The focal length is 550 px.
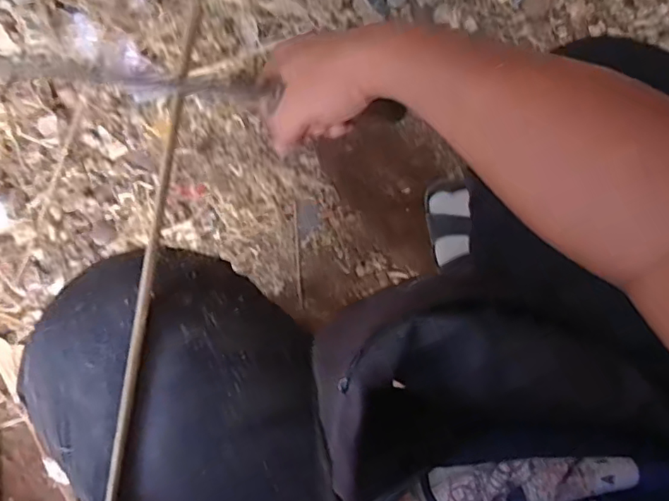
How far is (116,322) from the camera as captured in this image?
1.301 ft

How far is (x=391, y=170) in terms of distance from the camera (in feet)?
2.631

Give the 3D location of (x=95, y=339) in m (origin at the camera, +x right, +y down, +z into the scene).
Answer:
(-0.162, 0.060, 0.395)

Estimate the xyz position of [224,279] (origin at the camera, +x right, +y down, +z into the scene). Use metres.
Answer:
(-0.085, 0.021, 0.441)

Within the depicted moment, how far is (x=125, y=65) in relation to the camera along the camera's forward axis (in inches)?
31.92

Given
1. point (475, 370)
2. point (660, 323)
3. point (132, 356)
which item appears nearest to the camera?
point (660, 323)

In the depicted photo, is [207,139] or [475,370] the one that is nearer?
[475,370]

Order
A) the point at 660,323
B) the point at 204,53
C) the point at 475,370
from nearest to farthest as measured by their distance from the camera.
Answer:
the point at 660,323 < the point at 475,370 < the point at 204,53

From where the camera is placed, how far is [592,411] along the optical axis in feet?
1.056

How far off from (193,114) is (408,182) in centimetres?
33.3

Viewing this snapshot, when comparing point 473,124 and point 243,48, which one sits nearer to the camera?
point 473,124

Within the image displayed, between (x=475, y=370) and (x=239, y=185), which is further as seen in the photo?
(x=239, y=185)

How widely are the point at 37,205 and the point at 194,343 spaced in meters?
0.547

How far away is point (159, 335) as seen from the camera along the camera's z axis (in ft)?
1.273

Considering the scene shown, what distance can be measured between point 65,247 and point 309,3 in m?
0.504

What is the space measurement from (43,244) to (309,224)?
0.376m

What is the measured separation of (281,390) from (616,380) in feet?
0.708

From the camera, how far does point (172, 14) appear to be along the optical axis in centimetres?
80.8

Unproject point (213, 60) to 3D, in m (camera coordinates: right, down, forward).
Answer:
(-0.179, -0.284, 0.813)

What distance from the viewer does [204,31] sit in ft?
2.664

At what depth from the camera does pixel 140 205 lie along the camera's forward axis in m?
0.798

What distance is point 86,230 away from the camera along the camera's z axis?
0.818 meters

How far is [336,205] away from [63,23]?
0.474 meters
